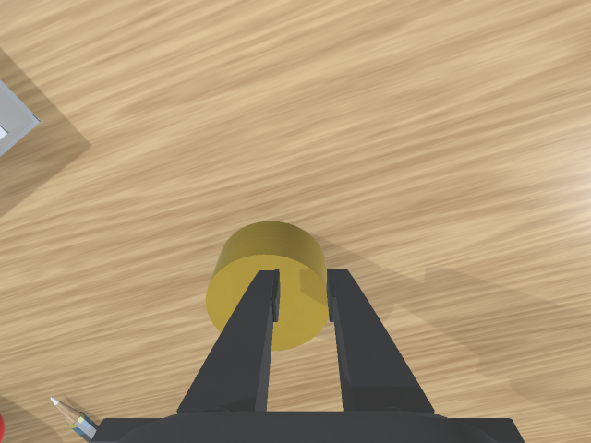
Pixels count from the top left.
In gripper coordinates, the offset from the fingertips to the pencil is 0.149 m to the left, 0.142 m down and 0.037 m forward.
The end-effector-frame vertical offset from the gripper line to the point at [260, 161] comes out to 0.035 m up.
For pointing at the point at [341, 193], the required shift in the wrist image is up.
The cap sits 0.015 m from the gripper's fingertips.
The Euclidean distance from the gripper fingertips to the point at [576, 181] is 0.134 m.
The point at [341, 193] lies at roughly 0.168 m from the camera.
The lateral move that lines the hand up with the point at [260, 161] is 0.019 m to the left.
